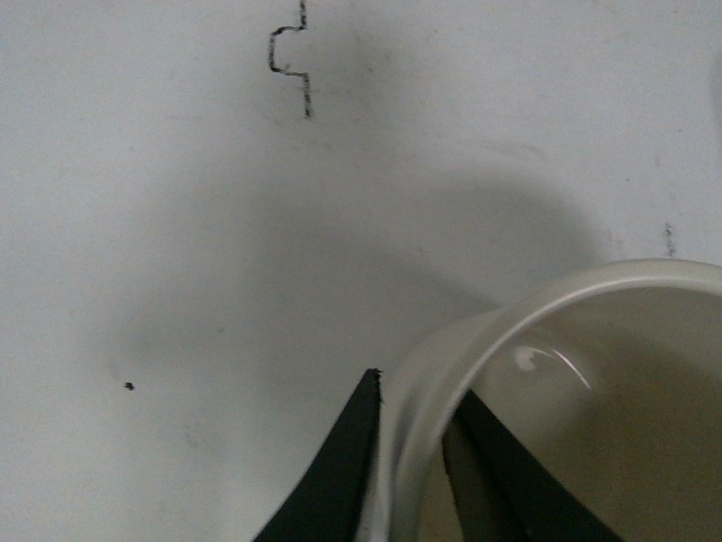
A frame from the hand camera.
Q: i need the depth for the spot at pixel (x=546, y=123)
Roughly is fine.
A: 7 inches
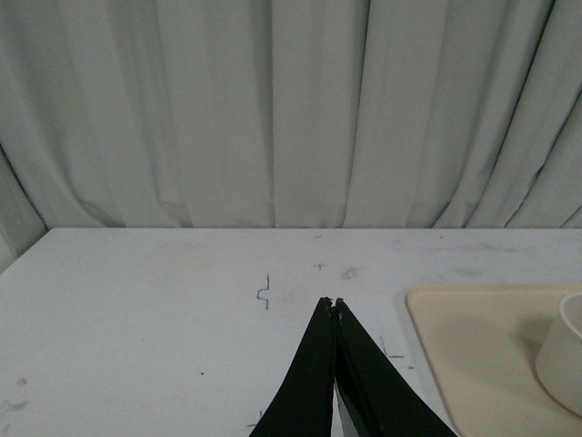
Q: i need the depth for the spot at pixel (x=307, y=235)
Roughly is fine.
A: 25 inches
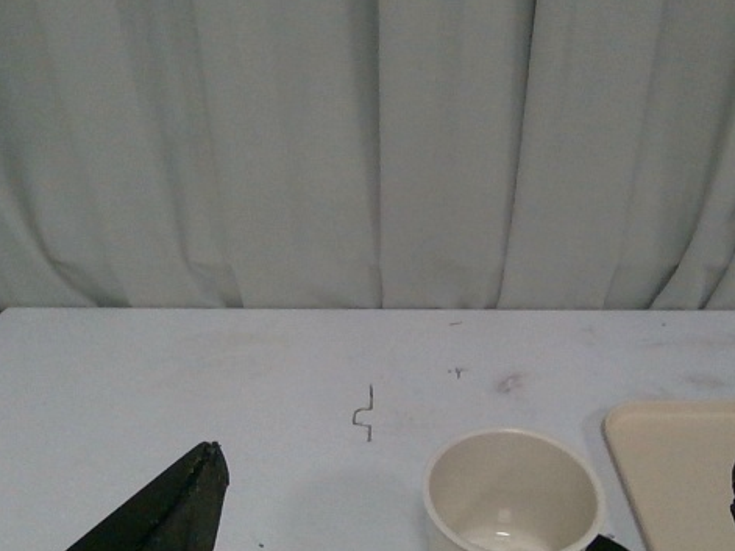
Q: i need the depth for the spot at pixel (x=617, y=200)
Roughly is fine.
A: 22 inches
